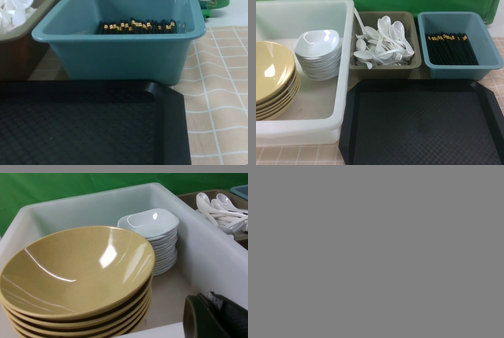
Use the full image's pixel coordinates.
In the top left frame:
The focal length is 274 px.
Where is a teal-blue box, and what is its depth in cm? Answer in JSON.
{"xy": [120, 57], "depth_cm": 37.9}
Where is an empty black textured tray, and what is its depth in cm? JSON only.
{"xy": [53, 145], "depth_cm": 32.5}
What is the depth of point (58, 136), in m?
0.34
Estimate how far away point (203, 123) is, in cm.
35.4
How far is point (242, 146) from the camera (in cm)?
32.1
